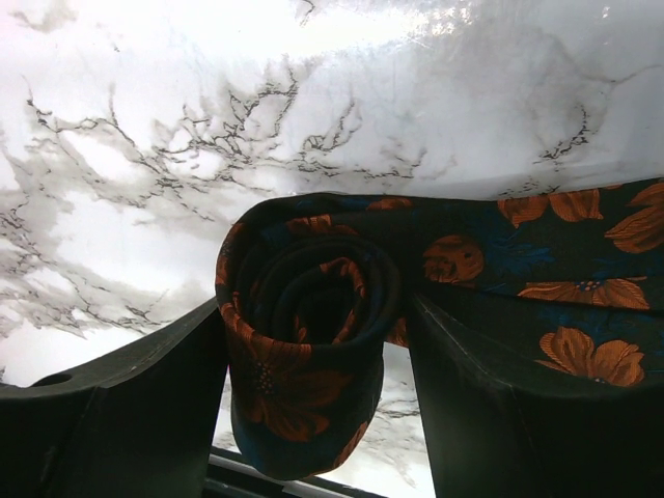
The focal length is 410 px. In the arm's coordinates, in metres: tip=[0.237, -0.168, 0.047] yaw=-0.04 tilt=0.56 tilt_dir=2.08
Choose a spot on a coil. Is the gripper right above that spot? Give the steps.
Coil: at (306, 312)
Spot straight below the gripper: (317, 305)
Offset right in the picture ~ -0.006 m
Offset up in the picture ~ -0.006 m
Picture right, in the arm's axes = (cos(yaw), sin(yaw)) = (cos(-0.04), sin(-0.04)) = (0.999, -0.040)
Picture up, in the arm's axes = (-sin(yaw), cos(yaw)) = (0.040, 0.999)
Move = offset right * picture right + offset up * picture up = -0.006 * (0.999, -0.040) + (-0.006) * (0.040, 0.999) = (-0.006, -0.006) m
Target = tip + move = (0.237, -0.168) + (-0.006, -0.006) = (0.231, -0.174) m
Distance to move = sqrt((-0.006)**2 + (-0.006)**2) = 0.008 m
Lined up (within 0.02 m)? 0.008 < 0.02, so yes
